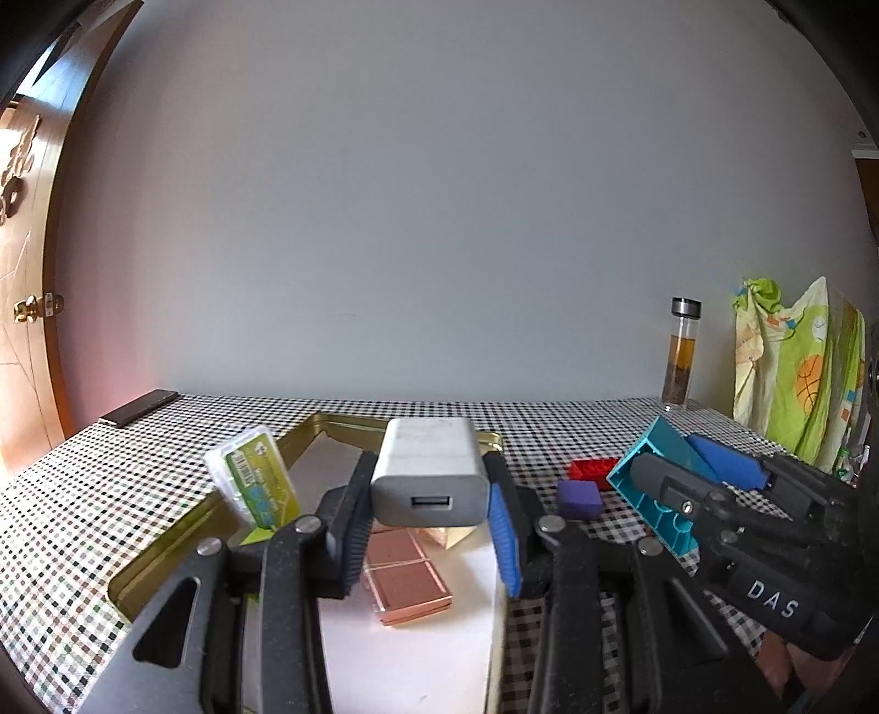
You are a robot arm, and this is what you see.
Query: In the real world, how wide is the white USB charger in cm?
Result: 3.5 cm.
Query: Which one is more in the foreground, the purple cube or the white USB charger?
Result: The white USB charger.
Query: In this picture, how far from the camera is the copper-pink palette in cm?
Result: 17.9 cm.
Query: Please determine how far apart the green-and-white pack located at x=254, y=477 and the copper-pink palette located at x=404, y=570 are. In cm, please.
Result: 11.5 cm.
